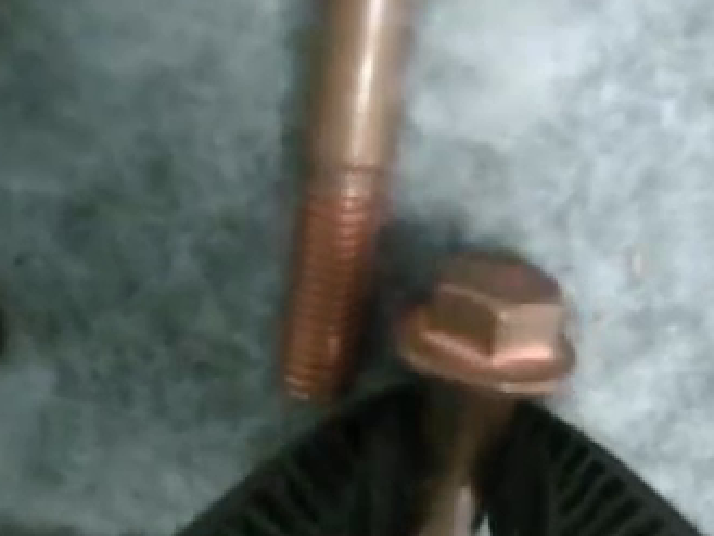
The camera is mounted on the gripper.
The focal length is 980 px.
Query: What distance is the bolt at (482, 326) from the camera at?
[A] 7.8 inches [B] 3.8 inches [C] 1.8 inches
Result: B
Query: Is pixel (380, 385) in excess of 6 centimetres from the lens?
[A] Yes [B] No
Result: A
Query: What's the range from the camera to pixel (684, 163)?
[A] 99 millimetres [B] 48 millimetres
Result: A
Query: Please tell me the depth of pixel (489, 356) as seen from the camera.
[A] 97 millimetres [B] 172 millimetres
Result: A
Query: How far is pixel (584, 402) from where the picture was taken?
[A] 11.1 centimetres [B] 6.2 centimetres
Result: A
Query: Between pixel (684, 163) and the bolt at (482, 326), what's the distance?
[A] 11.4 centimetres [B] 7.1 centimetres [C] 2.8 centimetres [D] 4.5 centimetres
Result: C
